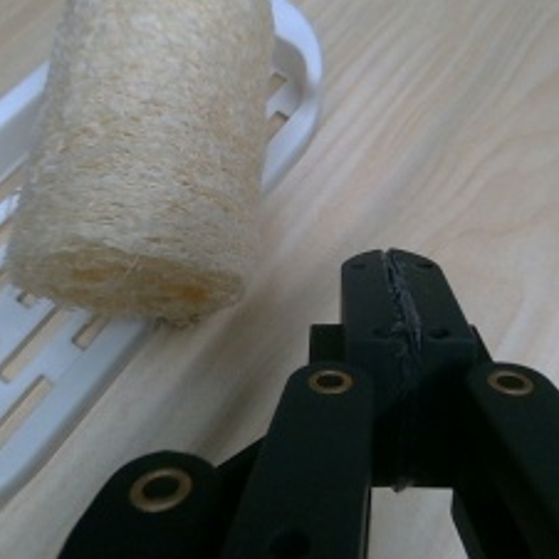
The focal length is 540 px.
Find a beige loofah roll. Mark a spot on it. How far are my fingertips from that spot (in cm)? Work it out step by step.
Where the fingertips would meet: at (384, 298), depth: about 11.4 cm
Beige loofah roll: at (137, 228), depth: about 9.8 cm
Forward = object depth - fingertip depth = 9.8 - 11.4 = -1.6 cm
Right of the fingertips: about -4.7 cm
Down from the fingertips: about -1.4 cm
Distance = sqrt(forward^2 + right^2 + down^2) = sqrt((-1.6)^2 + (-4.7)^2 + (-1.4)^2) = 5.2 cm
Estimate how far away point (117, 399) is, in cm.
12.9
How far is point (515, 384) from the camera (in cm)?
7.2
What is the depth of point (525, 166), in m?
0.165
